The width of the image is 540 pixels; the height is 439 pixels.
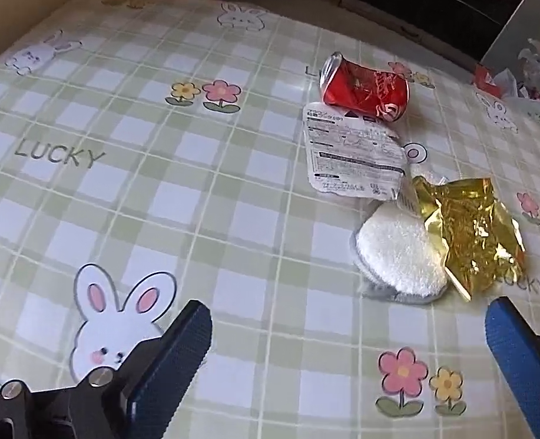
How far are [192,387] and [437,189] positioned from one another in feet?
0.84

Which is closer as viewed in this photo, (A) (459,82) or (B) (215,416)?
(B) (215,416)

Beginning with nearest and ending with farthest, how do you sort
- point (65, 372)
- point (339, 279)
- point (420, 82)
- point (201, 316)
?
1. point (201, 316)
2. point (65, 372)
3. point (339, 279)
4. point (420, 82)

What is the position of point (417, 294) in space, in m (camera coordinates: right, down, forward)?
(0.113, 0.060, 0.263)

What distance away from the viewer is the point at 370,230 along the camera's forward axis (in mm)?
288

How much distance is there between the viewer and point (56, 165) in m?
0.27

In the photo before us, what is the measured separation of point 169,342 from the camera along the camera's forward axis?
3.45 inches

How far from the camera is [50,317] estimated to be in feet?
0.68

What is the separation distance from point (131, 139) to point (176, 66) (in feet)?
0.41

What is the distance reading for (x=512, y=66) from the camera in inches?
53.16

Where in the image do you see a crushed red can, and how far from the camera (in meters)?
(365,91), 0.366 meters

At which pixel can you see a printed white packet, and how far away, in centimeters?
[351, 156], 32.2 centimeters

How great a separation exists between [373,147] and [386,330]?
0.18 m

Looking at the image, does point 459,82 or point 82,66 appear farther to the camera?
point 459,82

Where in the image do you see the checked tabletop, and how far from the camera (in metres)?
[53, 220], 0.248 metres

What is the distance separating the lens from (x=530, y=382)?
67 mm

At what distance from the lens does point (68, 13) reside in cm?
40.8

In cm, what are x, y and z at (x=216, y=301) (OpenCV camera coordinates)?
(-3.8, 5.6, 24.5)

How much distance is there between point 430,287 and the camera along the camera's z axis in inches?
10.41

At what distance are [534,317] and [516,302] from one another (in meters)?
0.03
